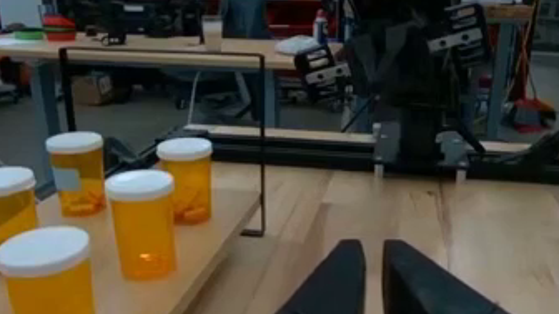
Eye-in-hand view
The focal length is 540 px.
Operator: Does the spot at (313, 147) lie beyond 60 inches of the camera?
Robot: no
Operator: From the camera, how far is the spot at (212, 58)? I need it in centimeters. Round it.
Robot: approximately 198 centimeters
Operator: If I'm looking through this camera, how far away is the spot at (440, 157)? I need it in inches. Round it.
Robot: approximately 27 inches
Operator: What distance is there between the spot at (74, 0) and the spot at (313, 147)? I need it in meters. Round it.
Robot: approximately 2.02 meters
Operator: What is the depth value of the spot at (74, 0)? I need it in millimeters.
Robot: approximately 2448 millimeters
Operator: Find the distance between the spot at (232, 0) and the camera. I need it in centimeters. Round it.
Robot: approximately 268 centimeters
